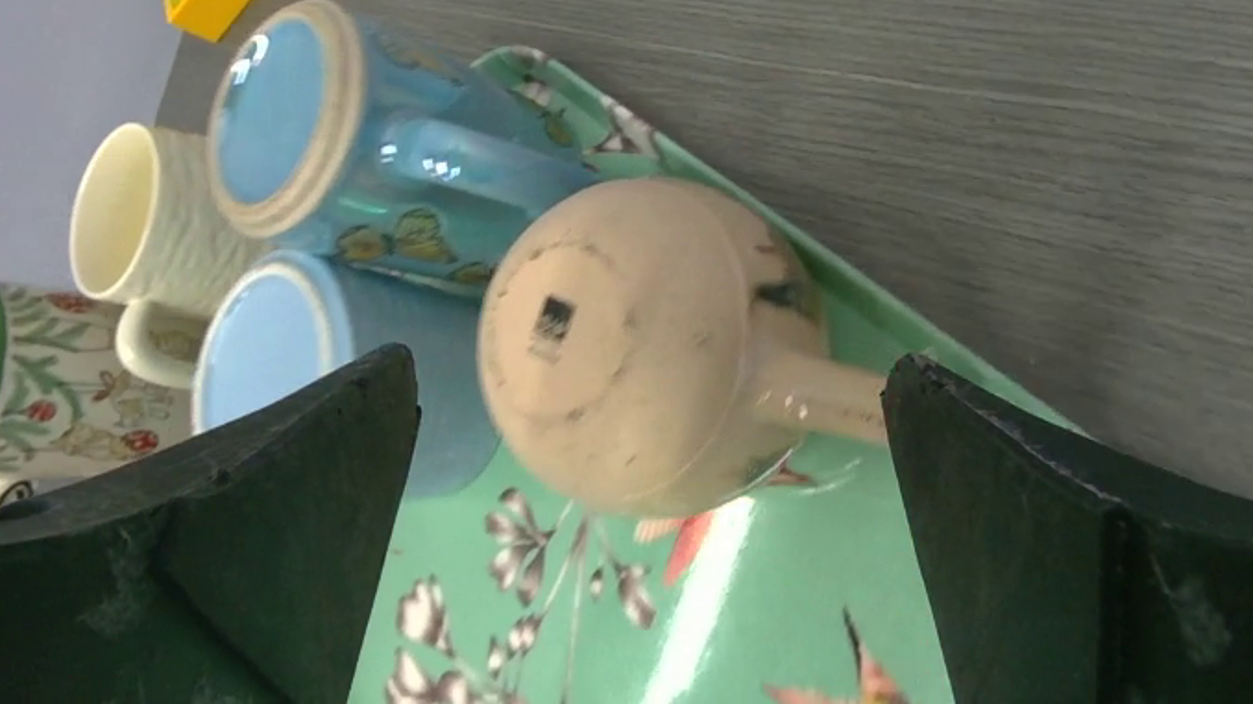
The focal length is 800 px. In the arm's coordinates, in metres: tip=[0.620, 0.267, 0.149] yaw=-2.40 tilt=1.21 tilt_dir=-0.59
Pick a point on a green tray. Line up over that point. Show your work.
Green tray: pixel (551, 603)
Going straight down, the gripper lands at: (785, 398)
Offset right in the image ≈ -0.131 m
Offset up in the image ≈ -0.064 m
Image right, in the arm's axes = (cos(yaw), sin(yaw)) = (cos(-2.40), sin(-2.40)) = (-0.737, -0.675)
Image up, in the arm's axes = (-sin(yaw), cos(yaw)) = (0.675, -0.737)
Move = offset right × image right + offset up × image up = -0.131 × (-0.737, -0.675) + (-0.064) × (0.675, -0.737) = (0.053, 0.136) m
Target = tip + move = (0.620, 0.267) + (0.053, 0.136) = (0.673, 0.403) m
Distance to move = √(0.053² + 0.136²) = 0.146 m
Lined up before the move (within 0.02 m)? 0.146 ≥ 0.02, so no
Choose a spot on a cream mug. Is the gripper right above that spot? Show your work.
Cream mug: pixel (660, 379)
Going straight down, the gripper lands at: (785, 398)
Offset right in the image ≈ -0.025 m
Offset up in the image ≈ 0.004 m
Image right, in the arm's axes = (cos(yaw), sin(yaw)) = (cos(-2.40), sin(-2.40)) = (-0.737, -0.675)
Image up, in the arm's axes = (-sin(yaw), cos(yaw)) = (0.675, -0.737)
Move = offset right × image right + offset up × image up = -0.025 × (-0.737, -0.675) + 0.004 × (0.675, -0.737) = (0.021, 0.014) m
Target = tip + move = (0.620, 0.267) + (0.021, 0.014) = (0.641, 0.281) m
Distance to move = √(0.021² + 0.014²) = 0.025 m
Lined up (within 0.02 m)? 0.025 ≥ 0.02, so no
